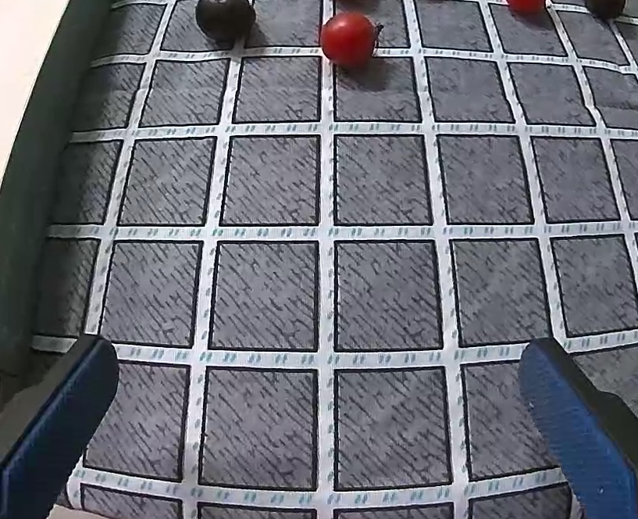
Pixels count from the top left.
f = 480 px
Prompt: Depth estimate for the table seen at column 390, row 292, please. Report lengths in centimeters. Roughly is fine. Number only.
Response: 15

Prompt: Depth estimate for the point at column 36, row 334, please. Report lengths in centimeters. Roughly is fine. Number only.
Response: 15

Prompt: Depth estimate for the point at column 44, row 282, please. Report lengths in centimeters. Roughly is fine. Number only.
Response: 15

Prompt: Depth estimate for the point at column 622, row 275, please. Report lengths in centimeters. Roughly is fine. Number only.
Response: 15

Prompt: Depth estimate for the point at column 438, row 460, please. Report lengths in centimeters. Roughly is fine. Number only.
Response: 13

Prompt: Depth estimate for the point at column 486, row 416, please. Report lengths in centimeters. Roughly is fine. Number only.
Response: 14

